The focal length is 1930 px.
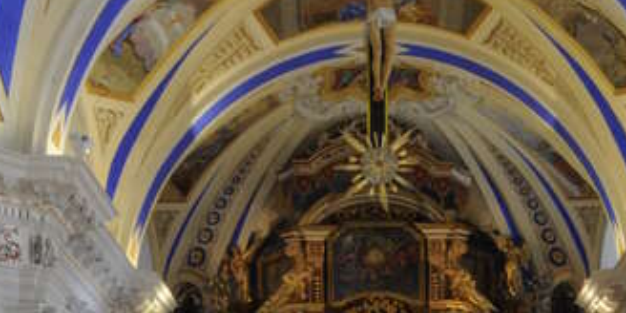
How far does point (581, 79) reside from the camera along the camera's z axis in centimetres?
2058

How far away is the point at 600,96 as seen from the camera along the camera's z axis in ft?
67.0

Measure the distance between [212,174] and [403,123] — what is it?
269cm

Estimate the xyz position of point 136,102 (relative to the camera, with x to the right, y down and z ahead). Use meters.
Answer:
(-1.84, -0.57, 20.23)

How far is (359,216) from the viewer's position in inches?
1161

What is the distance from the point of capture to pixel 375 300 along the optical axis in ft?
96.7

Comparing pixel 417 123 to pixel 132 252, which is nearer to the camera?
pixel 132 252

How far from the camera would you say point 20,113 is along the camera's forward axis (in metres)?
16.0

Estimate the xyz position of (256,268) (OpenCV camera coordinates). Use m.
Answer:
(-0.84, 1.67, 29.02)

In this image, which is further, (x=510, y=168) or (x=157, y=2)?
(x=510, y=168)

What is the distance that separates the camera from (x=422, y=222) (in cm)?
2914

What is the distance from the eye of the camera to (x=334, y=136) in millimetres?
27006

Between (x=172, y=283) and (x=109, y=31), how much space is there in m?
10.0

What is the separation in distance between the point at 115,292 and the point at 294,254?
29.6 ft

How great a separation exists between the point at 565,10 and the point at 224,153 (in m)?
7.27

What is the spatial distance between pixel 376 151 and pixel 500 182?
21.5 ft

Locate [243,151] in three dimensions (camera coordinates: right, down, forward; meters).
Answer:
(-0.95, -0.07, 26.35)

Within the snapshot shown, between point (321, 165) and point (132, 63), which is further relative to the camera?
point (321, 165)

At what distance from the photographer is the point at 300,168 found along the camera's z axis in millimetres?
27252

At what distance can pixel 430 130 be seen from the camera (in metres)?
26.7

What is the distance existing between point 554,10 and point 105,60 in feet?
15.3
